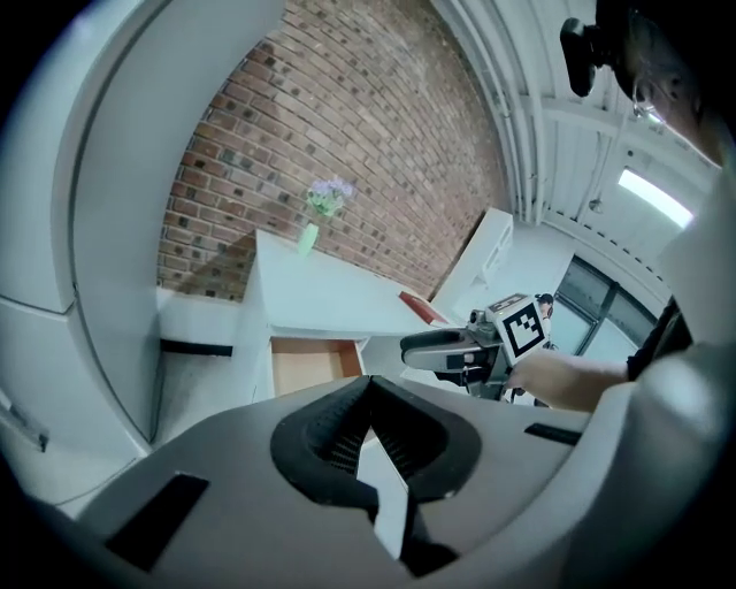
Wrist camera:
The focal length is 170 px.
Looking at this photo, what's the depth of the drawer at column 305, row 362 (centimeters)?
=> 54.0 centimeters
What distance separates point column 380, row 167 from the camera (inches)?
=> 34.2 inches
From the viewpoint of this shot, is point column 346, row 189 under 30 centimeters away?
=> no
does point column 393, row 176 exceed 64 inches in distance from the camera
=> no
